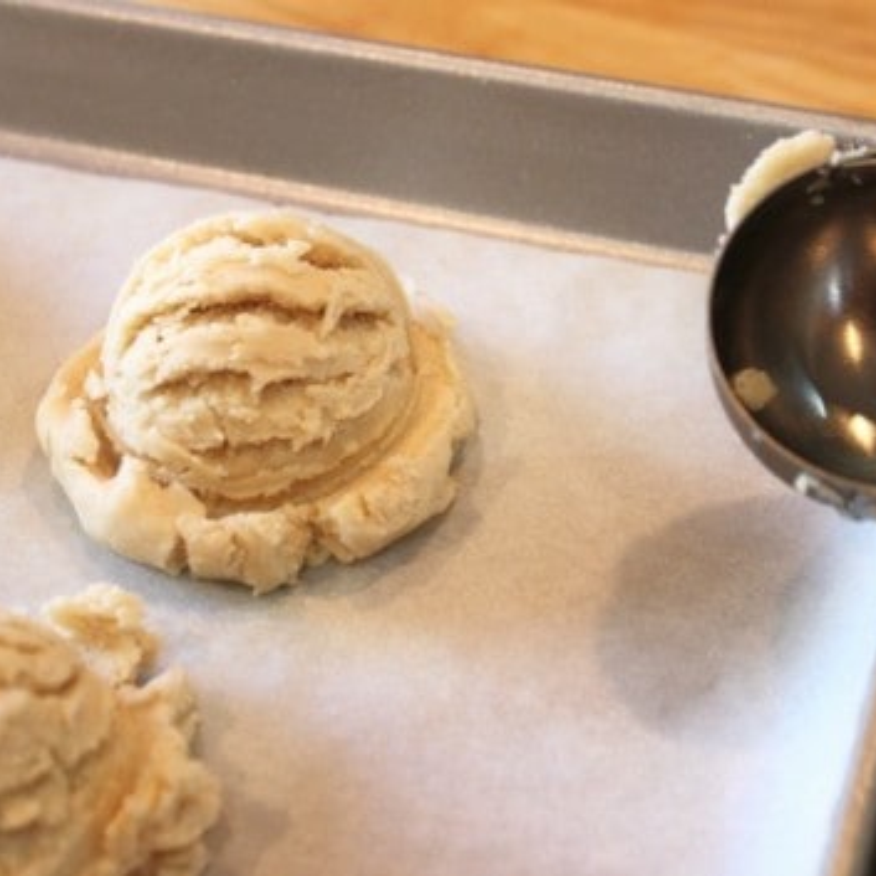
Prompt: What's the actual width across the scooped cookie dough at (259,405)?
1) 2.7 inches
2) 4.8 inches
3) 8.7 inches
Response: 1

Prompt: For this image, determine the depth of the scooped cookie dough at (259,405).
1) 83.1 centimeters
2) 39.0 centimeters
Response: 2

